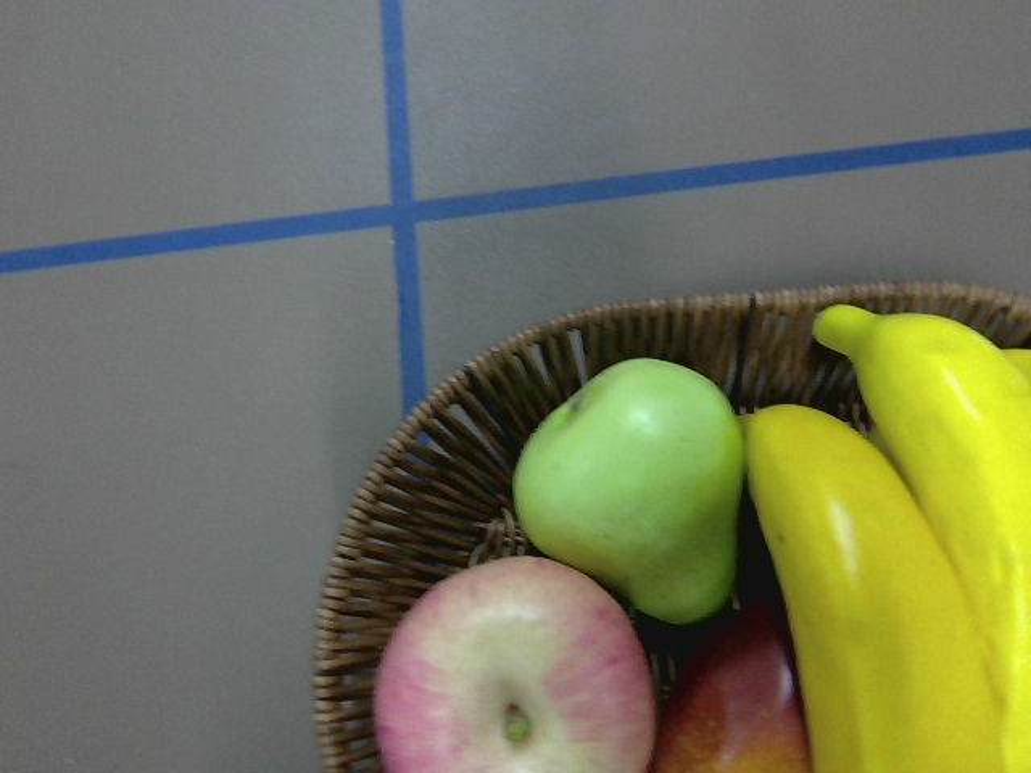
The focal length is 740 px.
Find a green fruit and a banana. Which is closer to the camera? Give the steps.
Green fruit: at (629, 482), depth ≈ 21.6 cm
Banana: at (893, 677), depth ≈ 17.7 cm
Compare the depths: 17.7 < 21.6
Closer to the camera: banana
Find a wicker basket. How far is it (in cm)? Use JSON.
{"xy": [430, 508], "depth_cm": 26.7}
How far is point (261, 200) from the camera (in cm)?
32.2
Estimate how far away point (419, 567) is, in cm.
26.3
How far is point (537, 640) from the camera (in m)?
0.203
